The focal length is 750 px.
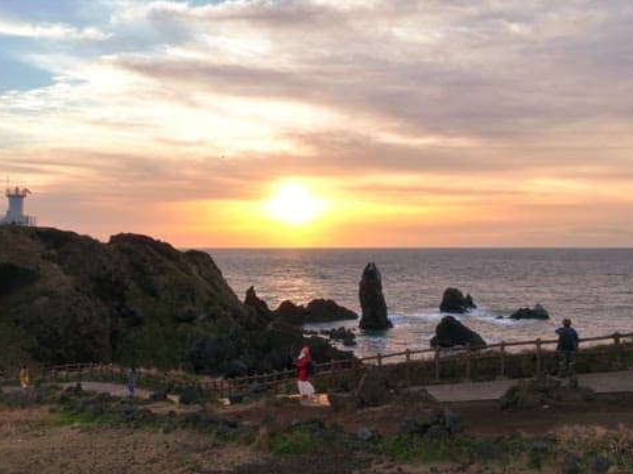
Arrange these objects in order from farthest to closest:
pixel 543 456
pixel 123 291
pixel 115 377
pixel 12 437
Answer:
pixel 123 291 > pixel 115 377 > pixel 12 437 > pixel 543 456

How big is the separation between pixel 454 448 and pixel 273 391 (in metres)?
14.4

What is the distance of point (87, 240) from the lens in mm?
72767

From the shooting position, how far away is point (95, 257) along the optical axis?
69612 mm

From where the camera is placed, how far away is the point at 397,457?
49.8ft

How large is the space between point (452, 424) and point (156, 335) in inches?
2005

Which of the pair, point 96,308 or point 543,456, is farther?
point 96,308

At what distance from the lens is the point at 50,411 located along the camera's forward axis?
79.4 feet

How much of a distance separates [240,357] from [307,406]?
36341 millimetres

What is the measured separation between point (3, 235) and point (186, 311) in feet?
61.3

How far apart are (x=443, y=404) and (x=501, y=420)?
118 inches

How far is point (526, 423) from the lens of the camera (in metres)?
18.0

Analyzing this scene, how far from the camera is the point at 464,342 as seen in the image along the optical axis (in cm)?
7279

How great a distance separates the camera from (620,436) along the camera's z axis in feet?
46.8

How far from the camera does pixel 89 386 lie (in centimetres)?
3377

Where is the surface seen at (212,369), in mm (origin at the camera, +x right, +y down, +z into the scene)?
(-7513, 9615, 54239)

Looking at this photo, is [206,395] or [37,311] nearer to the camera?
[206,395]

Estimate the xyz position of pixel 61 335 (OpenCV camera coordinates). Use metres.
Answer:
(-19.75, 7.60, 57.63)

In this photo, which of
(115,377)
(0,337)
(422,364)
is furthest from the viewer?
(0,337)

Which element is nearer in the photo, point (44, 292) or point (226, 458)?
point (226, 458)

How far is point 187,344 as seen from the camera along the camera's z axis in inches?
2416

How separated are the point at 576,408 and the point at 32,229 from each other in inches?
2496

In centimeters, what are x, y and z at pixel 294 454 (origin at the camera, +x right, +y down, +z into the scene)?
(-47, 473, 1624)
